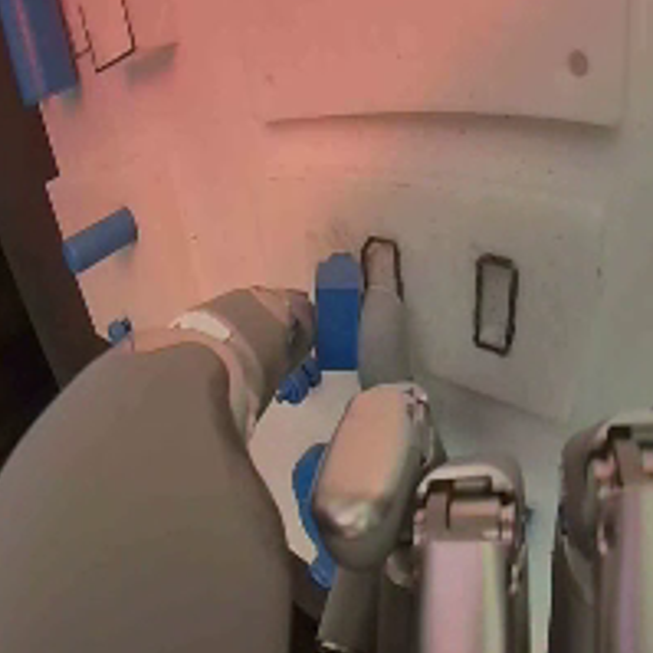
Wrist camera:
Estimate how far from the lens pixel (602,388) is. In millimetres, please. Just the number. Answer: 118
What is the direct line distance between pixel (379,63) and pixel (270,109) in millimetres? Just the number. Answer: 44
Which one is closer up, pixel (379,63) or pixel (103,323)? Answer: pixel (379,63)
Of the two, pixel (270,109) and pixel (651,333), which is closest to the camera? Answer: pixel (651,333)
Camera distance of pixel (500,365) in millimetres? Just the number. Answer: 131
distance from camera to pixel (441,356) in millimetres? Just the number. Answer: 144
